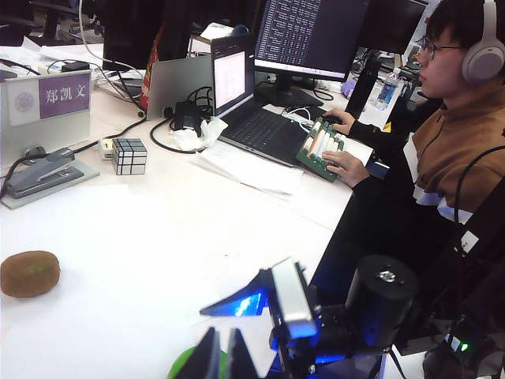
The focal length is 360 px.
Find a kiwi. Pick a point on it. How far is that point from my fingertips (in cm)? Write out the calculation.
Where the fingertips would meet: pixel (224, 334), depth ≈ 9.5 cm
Kiwi: pixel (30, 273), depth ≈ 45.5 cm
Ahead = object depth - fingertip depth = 45.5 - 9.5 = 36.0 cm
Right of the fingertips ≈ -28.0 cm
Down from the fingertips ≈ 6.7 cm
Straight-line distance = √(ahead² + right² + down²) = √(36.0² + (-28.0)² + 6.7²) = 46.1 cm
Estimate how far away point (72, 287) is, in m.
0.504
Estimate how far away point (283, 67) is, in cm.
143.9
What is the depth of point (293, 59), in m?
1.453
